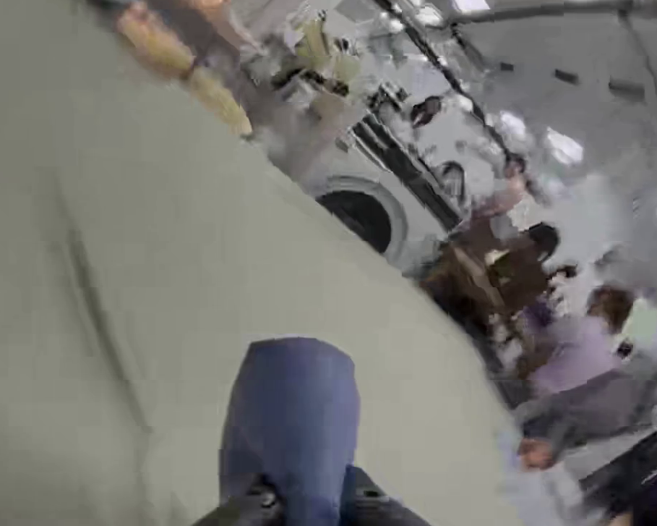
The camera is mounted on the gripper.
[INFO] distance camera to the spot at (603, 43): 5634 mm.
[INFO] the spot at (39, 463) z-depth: 188 mm.
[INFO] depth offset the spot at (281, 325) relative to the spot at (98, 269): 195 mm.
